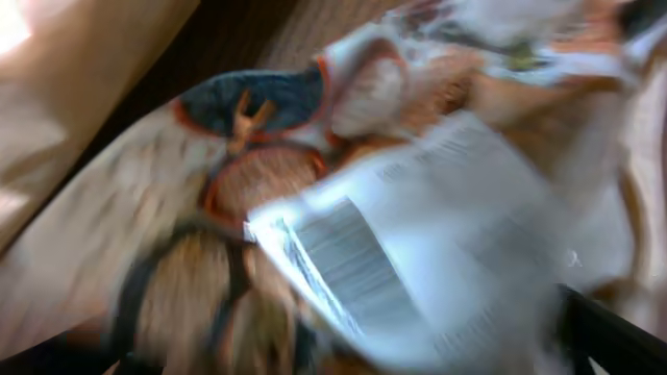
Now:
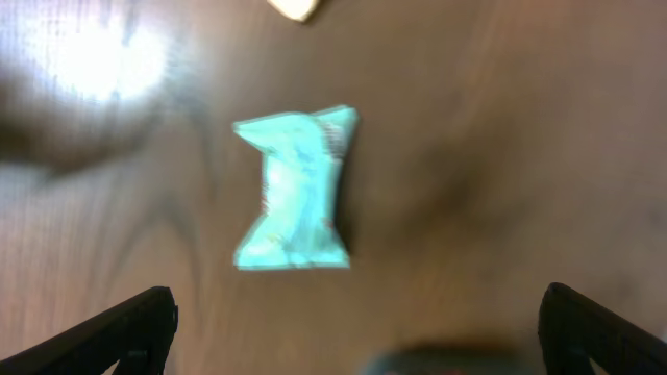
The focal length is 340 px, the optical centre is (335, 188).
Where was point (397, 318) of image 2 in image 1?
out of view
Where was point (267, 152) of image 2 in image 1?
out of view
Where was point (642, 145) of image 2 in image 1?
out of view
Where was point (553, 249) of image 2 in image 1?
out of view
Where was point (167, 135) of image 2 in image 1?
out of view
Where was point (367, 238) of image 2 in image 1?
out of view
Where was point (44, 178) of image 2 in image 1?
out of view
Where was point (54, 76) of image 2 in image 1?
out of view
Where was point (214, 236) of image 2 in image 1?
out of view
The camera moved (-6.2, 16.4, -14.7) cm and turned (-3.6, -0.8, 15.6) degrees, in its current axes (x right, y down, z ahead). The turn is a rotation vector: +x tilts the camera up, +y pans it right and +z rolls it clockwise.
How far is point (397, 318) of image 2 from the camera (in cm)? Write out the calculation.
In image 1: out of view, so can't triangulate
Depth ≈ 31.7 cm
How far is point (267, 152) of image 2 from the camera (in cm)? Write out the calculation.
In image 1: out of view, so can't triangulate
Depth ≈ 23.4 cm
